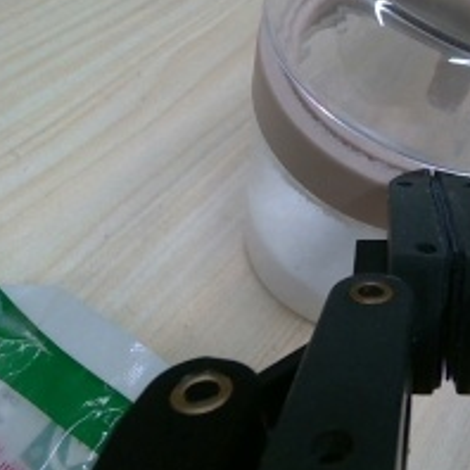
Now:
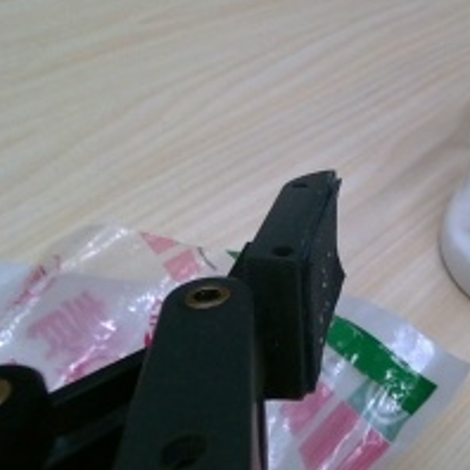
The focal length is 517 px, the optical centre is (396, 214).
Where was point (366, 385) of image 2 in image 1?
[50, 429]
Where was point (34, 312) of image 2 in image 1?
out of view
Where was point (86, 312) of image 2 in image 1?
out of view
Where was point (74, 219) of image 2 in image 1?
out of view
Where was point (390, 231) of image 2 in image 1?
[156, 180]
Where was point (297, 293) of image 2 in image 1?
on the gripper
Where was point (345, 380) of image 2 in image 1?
[18, 428]
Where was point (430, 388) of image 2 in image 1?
hidden
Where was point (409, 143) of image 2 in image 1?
[186, 58]
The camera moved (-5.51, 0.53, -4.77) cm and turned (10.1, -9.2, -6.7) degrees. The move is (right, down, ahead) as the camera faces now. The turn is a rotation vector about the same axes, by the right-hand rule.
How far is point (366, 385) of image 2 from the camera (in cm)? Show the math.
In image 1: (50, 429)
Lens distortion: small
Corrected for the turn = (50, 429) rotated by (-10.1, 9.2, 6.7) degrees = (110, 480)
Parallax in x = 110 - 366 = -256 px
Pixels from centre = 110 - 396 = -286 px
Depth = (focal length * move right - pixels from centre * move ahead) / parallax = (517 * (-5.51) - (-286) * (-4.77)) / (-256) = (-2848.67 - 1364.22) / (-256) = -4212.89 / (-256) = 16.5 cm
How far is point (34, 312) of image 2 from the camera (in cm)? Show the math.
In image 1: out of view, so can't triangulate
Estimated depth ~ 14.8 cm
